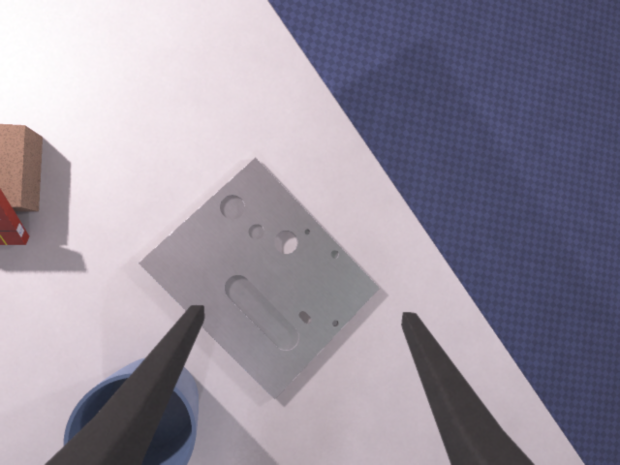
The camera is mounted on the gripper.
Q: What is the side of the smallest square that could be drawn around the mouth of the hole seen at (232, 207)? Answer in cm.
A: 2.7 centimeters.
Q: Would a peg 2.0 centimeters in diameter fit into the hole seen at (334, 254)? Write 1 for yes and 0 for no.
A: 0
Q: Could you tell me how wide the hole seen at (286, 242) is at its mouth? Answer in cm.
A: 2.6 centimeters.
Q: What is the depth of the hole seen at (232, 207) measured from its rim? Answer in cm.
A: 0.4 centimeters.
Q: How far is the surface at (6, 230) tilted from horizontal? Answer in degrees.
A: 56 degrees.
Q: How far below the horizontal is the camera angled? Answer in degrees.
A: 79 degrees.
